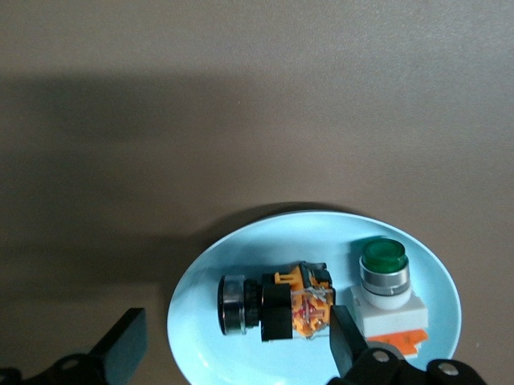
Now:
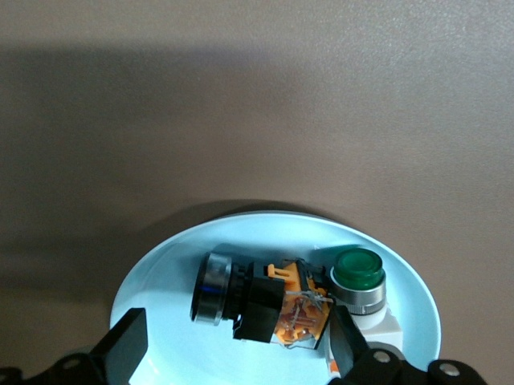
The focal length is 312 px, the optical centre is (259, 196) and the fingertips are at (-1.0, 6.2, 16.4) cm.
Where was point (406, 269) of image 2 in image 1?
[427, 254]
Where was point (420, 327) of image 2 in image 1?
[442, 306]
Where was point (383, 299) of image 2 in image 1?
[407, 281]
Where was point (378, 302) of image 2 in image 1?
[403, 284]
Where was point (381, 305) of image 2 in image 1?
[406, 286]
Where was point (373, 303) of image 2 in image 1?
[398, 285]
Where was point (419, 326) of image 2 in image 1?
[441, 305]
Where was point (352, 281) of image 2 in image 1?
[379, 266]
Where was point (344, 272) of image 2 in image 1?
[372, 258]
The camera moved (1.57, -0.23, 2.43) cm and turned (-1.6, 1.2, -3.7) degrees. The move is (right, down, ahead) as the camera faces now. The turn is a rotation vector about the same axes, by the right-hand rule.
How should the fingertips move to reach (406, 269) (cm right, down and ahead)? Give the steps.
In image 1: (427, 254)
Lens distortion: small
With the camera's turn undone = (427, 254) rotated by (1.6, -1.2, 3.7) degrees = (414, 255)
Shift in y = 255 - 269 = -14 px
Pixels from centre = 255 - 196 = 59 px
Depth = (focal length * move down - pixels from centre * move ahead) / shift = (312 * (-0.23) - 59 * 2.43) / (-14) = (-71.76 - 143.37) / (-14) = -215.13 / (-14) = 15.4 cm
Right of the camera = (x - centre x) * depth / focal length = (406 - 259) * 15.4 / 312 = 7.3 cm
Down from the camera = (y - centre y) * depth / focal length = (269 - 196) * 15.4 / 312 = 3.6 cm
Offset = (right, down, depth) - fingertips = (7.3, 3.6, 15.4) - (-1.0, 6.2, 16.4) = (8.3, -2.6, -1.0) cm
Between the fingers? no
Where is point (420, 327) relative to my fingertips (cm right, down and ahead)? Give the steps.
In image 1: (442, 306)
Lens distortion: small
With the camera's turn undone = (442, 306) rotated by (1.6, -1.2, 3.7) degrees = (425, 306)
Shift in y = 306 - 327 = -21 px
Pixels from centre = 306 - 196 = 110 px
Depth = (focal length * move down - pixels from centre * move ahead) / shift = (312 * (-0.23) - 110 * 2.43) / (-21) = (-71.76 - 267.3) / (-21) = -339.06 / (-21) = 16.1 cm
Right of the camera ≈ 8.4 cm
Down from the camera ≈ 6.9 cm
Offset = (right, down, depth) - fingertips = (8.4, 6.9, 16.1) - (-1.0, 6.2, 16.4) = (9.4, 0.7, -0.3) cm
Between the fingers? no
